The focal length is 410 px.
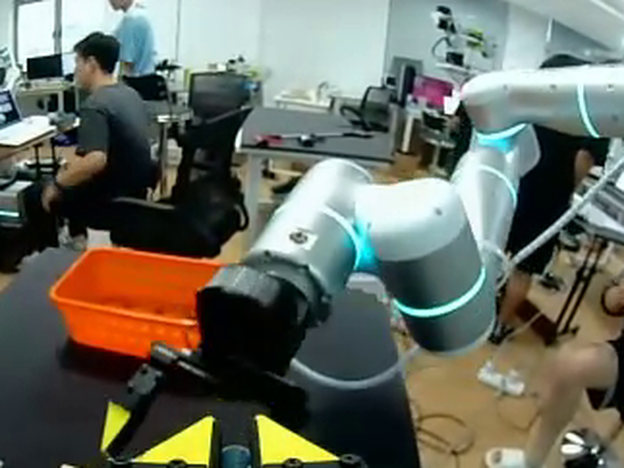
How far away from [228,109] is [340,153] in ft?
5.315

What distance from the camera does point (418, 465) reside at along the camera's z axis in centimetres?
43.5

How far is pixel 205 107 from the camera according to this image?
299.7cm

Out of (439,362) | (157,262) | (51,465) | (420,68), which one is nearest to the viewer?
(51,465)

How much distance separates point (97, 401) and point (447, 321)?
1.365 ft

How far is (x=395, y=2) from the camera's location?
4668mm

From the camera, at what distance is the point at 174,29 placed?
466.9 centimetres

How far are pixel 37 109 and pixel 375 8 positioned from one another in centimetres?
451.1

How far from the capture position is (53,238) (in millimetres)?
1971

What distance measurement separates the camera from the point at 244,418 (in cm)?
46.0

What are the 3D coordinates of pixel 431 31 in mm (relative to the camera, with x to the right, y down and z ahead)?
(1688, -2665, 4847)

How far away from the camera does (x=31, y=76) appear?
14.775 ft

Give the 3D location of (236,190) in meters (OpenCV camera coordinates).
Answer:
(-0.315, -0.186, 1.717)

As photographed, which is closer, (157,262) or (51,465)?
(51,465)

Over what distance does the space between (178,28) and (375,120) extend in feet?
9.062

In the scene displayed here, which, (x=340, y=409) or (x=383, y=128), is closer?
(x=340, y=409)

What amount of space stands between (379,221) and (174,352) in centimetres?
20.8

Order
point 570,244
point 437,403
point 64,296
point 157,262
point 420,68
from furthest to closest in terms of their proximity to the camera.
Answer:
point 420,68
point 570,244
point 437,403
point 157,262
point 64,296

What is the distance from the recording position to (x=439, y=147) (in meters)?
4.244

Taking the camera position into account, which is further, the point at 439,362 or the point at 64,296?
the point at 439,362

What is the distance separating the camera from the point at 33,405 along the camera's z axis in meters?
0.391

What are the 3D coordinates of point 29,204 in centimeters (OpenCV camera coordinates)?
(-158.6, -20.4, 193.9)

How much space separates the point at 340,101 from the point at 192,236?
12.313 feet
